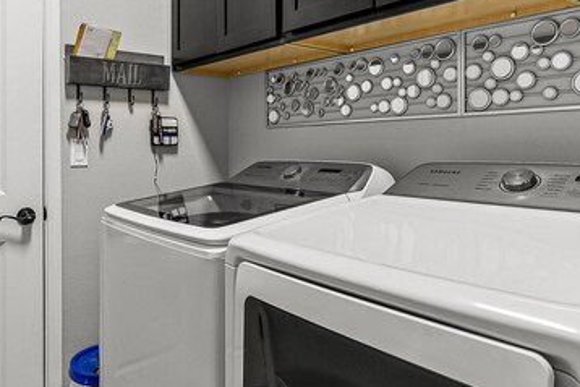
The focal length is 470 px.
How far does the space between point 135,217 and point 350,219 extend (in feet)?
1.97

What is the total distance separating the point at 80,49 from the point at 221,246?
1316 mm

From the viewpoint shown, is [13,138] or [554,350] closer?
[554,350]

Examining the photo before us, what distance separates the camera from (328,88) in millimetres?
1886

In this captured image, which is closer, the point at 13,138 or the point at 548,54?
the point at 548,54

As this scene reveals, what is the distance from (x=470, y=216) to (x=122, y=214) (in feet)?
3.07

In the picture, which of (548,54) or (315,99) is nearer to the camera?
(548,54)

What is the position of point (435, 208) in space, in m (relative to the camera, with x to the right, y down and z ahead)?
(0.35, 0.03, 1.22)

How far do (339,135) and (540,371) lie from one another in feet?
4.49

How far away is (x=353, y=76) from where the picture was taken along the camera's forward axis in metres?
1.79

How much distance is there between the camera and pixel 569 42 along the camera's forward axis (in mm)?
1280

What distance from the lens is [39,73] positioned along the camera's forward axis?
178cm

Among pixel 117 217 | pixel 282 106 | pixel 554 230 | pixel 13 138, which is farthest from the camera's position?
pixel 282 106

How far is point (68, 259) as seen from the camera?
1.95 meters

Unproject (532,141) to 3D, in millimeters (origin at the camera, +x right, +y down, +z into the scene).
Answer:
(666, -152, 1377)

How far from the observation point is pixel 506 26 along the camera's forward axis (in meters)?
1.39

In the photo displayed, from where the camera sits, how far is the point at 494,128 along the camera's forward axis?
1.44 m

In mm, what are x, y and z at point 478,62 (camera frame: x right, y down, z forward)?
(562, -403, 1451)

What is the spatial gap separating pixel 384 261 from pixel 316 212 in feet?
1.48

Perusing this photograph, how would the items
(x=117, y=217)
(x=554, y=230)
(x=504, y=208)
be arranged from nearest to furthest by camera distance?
(x=554, y=230) < (x=504, y=208) < (x=117, y=217)

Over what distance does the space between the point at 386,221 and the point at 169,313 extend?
22.2 inches

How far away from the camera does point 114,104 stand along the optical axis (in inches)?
79.4

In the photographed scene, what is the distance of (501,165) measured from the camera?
1285mm
